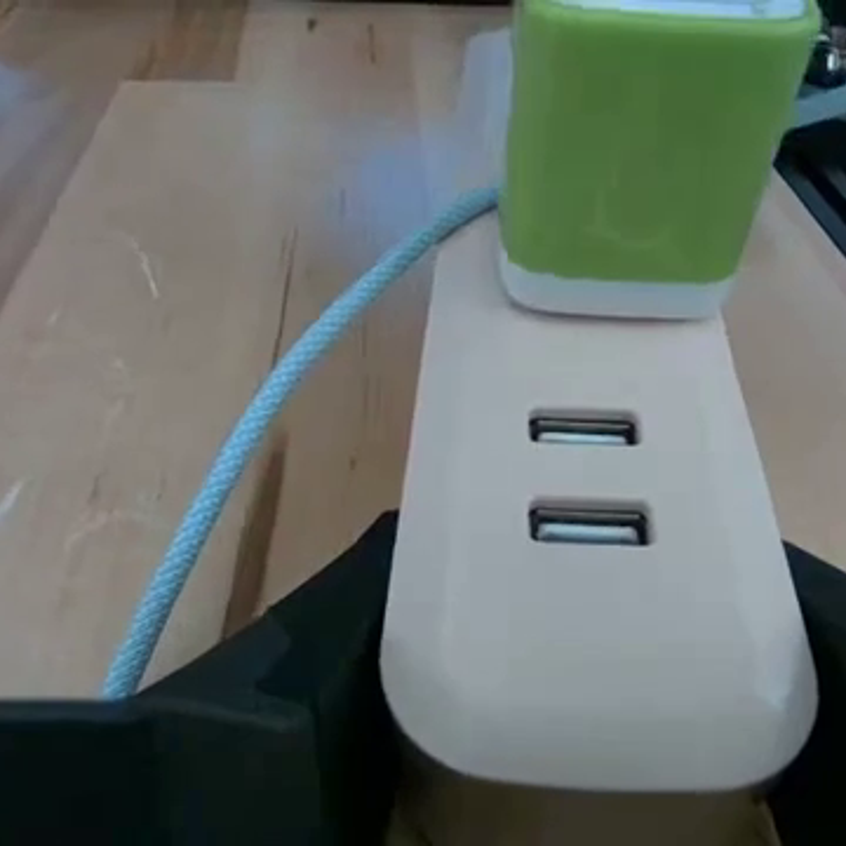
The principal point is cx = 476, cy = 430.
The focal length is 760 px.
(1) Report the 3D vector pointing from the gripper's fingertips to the green adapter. Axes: x right, y down, z forward. Units: m.
Solution: (0.012, -0.054, -0.016)
(2) If the camera's axes are x right, y down, z forward, what are the coordinates of the cream power strip relative to the camera, in m?
Solution: (0.012, 0.013, 0.080)
